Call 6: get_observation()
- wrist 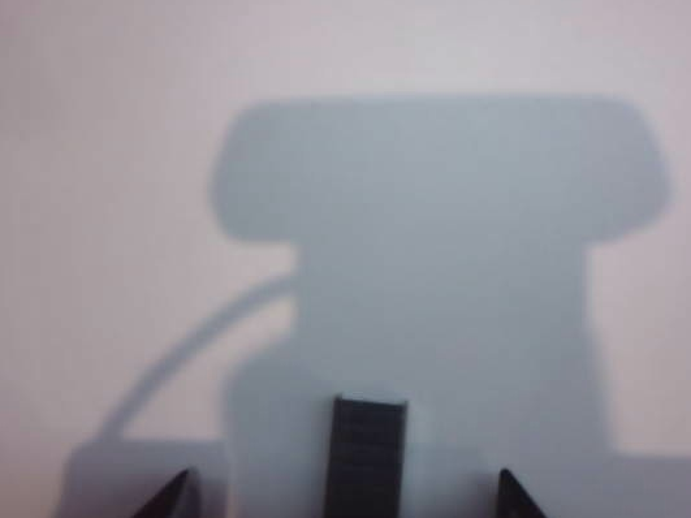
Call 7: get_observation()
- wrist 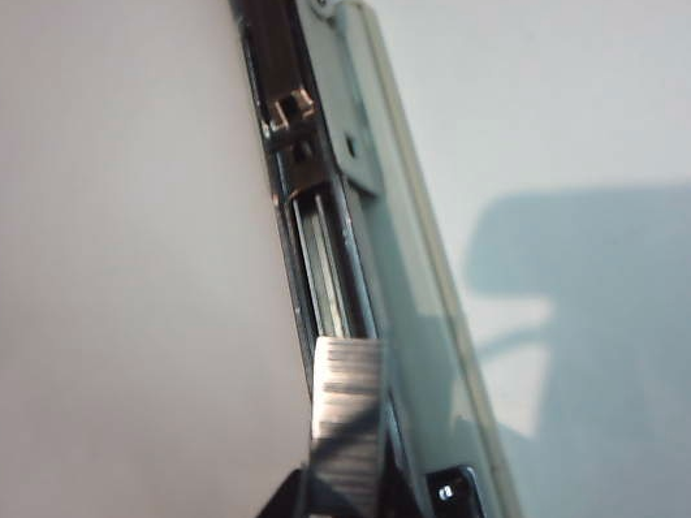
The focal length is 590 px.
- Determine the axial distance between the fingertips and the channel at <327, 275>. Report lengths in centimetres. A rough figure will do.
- 4 centimetres
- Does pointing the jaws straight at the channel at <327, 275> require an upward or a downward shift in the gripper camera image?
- up
